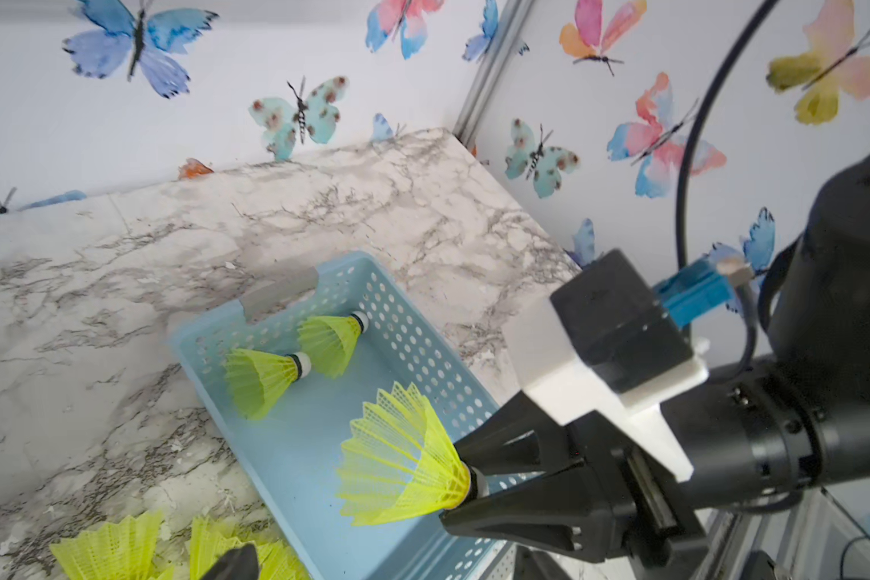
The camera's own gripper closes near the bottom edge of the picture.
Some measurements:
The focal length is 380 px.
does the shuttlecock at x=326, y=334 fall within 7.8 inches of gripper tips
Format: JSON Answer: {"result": false}
